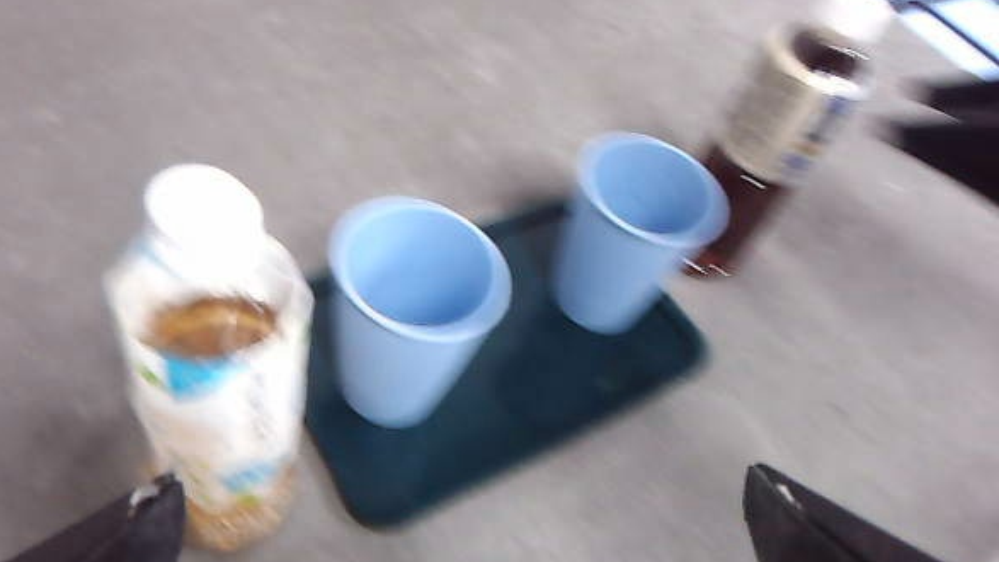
hand lined up w/ the bottle at (210, 300) to within 4 centimeters? (Y/N) -> N
Does the robot need to move its hand up or down, as its camera sees things, to point at the white cap at (850, 7)? -> up
does the gripper need to shift right to line up with the white cap at (850, 7)
(Y/N) -> Y
Estimate how much forward motion is left before the fingertips come level with the bottle at (210, 300). (Unit: cm) Leave out the unit. -> 13.8
